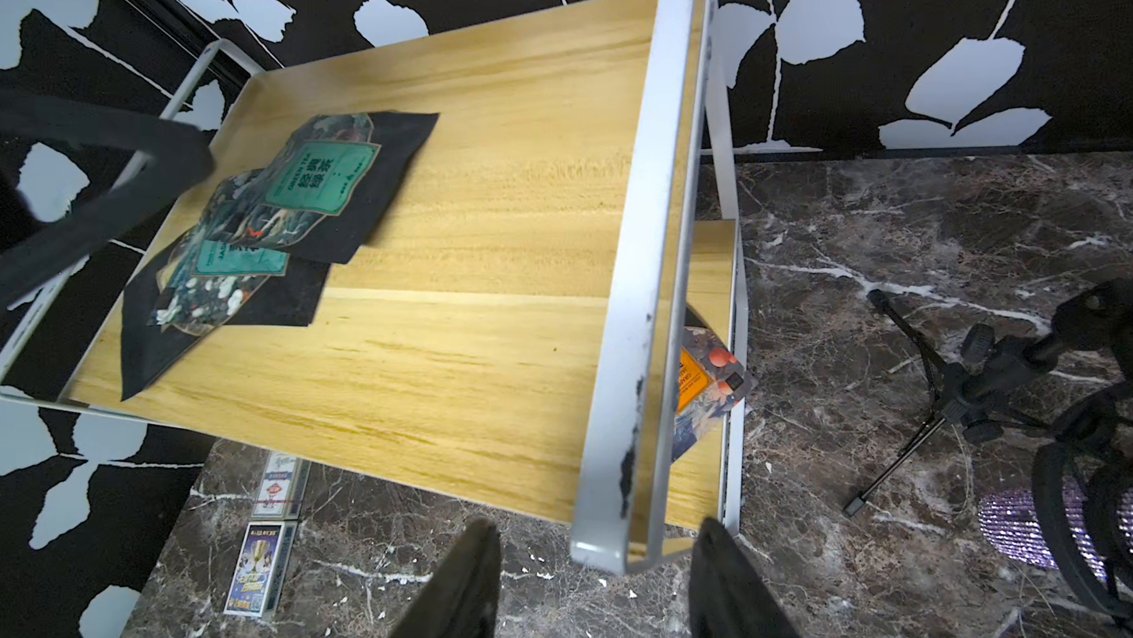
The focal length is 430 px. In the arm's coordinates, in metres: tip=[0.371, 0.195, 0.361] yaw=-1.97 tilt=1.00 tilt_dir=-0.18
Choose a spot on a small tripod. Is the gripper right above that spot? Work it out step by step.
Small tripod: at (945, 398)
Where the gripper would land: (590, 534)
Error right in the image ≈ 0.181 m
Error up in the image ≈ 0.086 m
Image right, in the arm's axes = (cos(yaw), sin(yaw)) = (cos(-1.97), sin(-1.97)) = (-0.389, -0.921)
Image up, in the arm's axes = (-sin(yaw), cos(yaw)) = (0.921, -0.389)
Move = error right × image right + error up × image up = 0.181 × (-0.389, -0.921) + 0.086 × (0.921, -0.389) = (0.009, -0.200) m
Goal = tip + move = (0.371, 0.195) + (0.009, -0.200) = (0.380, -0.005) m
Distance to move = √(0.009² + (-0.200)²) = 0.200 m
Lined up (within 0.02 m)? 0.200 ≥ 0.02, so no
